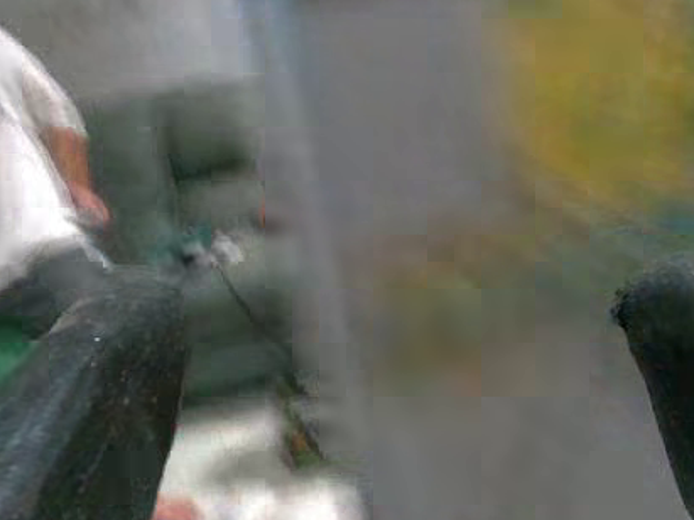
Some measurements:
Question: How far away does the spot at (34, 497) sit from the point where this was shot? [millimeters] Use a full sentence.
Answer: Looking through the camera, the spot at (34, 497) is about 59 millimeters away.

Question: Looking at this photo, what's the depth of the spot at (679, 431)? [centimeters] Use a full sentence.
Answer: Measured from the camera, the spot at (679, 431) is 8.6 centimeters away.

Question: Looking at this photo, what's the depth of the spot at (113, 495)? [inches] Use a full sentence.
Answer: The camera sees the spot at (113, 495) at a depth of 2.9 inches.

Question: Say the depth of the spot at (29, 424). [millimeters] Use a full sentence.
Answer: The range from the camera to the spot at (29, 424) is 63 millimeters.

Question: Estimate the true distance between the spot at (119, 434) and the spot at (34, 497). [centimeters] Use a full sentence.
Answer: Taking depth into account, the spot at (119, 434) and the spot at (34, 497) are 1.5 centimeters apart.

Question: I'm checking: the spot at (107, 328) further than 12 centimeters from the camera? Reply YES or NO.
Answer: NO

